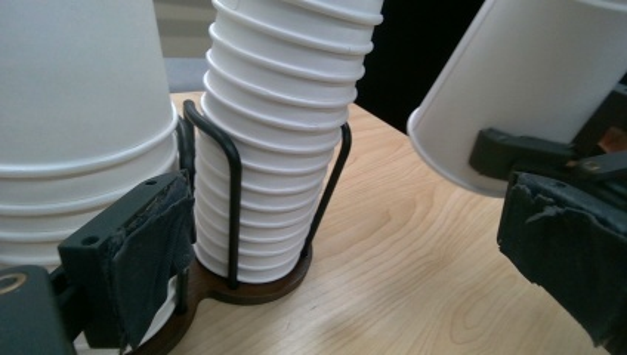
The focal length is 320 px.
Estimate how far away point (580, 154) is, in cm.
14.9
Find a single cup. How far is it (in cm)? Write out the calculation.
Pixel: (533, 89)
Opposite edges: (460, 40), (585, 121)
Size in pixels = sqrt((585 - 460)^2 + (121 - 40)^2) = 149 px
True size ≈ 6.8 cm
Depth = focal length * true size / size in pixels = 320 * 6.8 / 149 = 14.6 cm
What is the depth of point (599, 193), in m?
0.138
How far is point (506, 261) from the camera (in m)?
0.336
